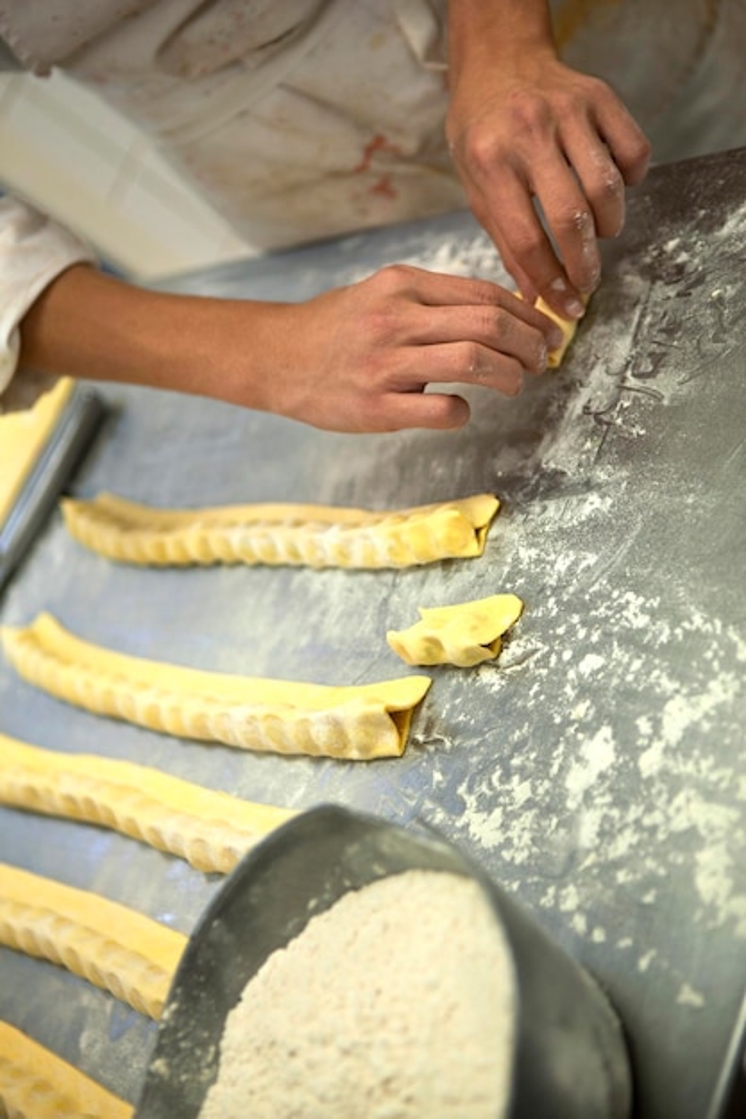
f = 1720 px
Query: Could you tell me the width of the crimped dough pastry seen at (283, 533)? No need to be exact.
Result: Somewhere near 0.03 meters.
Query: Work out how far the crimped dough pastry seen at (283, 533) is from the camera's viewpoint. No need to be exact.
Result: Its depth is about 0.99 meters.
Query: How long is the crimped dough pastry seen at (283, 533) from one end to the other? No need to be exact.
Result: Estimated 0.24 meters.
